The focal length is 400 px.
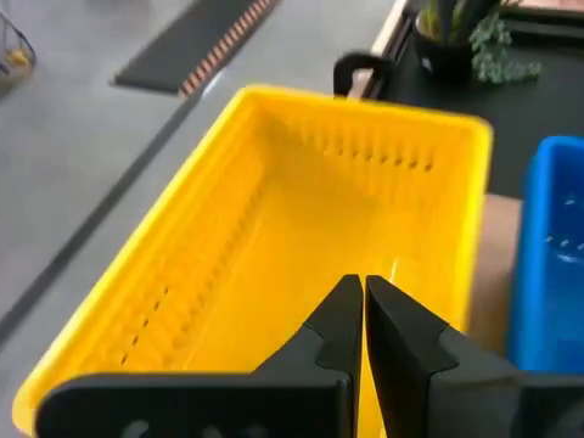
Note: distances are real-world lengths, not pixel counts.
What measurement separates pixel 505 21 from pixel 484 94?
0.157 m

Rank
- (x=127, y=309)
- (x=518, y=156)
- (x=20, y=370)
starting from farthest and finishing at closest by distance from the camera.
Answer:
(x=20, y=370)
(x=518, y=156)
(x=127, y=309)

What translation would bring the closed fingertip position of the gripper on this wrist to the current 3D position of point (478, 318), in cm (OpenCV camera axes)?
(6.7, 2.6, 6.7)

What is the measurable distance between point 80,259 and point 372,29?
1.790 meters

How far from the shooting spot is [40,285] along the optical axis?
1472 mm

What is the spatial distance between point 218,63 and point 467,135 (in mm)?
2135

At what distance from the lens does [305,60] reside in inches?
79.97

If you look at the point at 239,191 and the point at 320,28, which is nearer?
the point at 239,191

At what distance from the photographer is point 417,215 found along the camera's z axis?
20.6 centimetres

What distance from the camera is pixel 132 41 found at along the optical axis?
237.3cm

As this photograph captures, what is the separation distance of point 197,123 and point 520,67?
5.153 feet

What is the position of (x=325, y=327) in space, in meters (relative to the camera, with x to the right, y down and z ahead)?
(0.006, 0.020, 0.072)

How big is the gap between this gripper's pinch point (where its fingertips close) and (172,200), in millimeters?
100

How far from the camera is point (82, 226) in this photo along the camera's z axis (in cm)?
160.2

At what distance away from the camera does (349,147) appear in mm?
198

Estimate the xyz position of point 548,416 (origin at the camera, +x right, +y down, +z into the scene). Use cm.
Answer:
(2.4, 1.8, 3.4)

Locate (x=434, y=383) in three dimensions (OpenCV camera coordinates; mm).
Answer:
(20, 24, 54)

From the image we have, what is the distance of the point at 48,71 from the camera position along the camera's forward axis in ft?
7.602

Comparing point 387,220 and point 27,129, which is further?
point 27,129

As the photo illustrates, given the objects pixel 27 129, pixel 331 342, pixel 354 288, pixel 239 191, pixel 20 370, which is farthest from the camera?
pixel 27 129

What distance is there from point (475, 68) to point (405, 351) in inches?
21.15

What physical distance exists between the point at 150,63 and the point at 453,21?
6.794 feet

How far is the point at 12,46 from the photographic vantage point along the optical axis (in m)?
2.469

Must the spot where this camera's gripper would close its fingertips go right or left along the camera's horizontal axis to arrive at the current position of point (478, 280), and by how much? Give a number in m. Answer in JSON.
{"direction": "right", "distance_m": 0.072}

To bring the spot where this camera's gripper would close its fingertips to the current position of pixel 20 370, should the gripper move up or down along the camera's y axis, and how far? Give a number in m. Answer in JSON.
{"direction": "down", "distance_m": 0.452}

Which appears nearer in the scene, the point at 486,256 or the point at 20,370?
the point at 486,256

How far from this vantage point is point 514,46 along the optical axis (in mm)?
532
